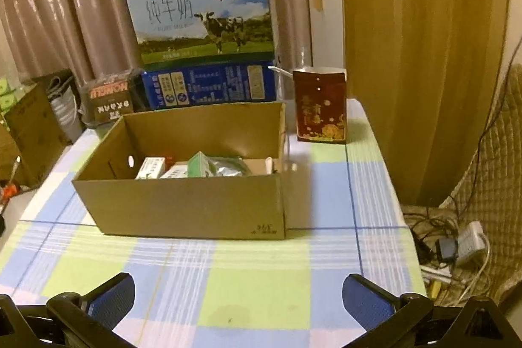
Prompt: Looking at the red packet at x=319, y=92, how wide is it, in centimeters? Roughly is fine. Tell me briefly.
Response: The red packet at x=319, y=92 is roughly 10 cm across.

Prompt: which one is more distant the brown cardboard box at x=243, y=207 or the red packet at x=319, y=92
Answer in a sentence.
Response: Measured from the camera, the farther of the brown cardboard box at x=243, y=207 and the red packet at x=319, y=92 is the red packet.

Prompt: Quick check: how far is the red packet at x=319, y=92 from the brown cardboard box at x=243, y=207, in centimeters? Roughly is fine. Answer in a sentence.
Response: The red packet at x=319, y=92 and the brown cardboard box at x=243, y=207 are 29 cm apart.

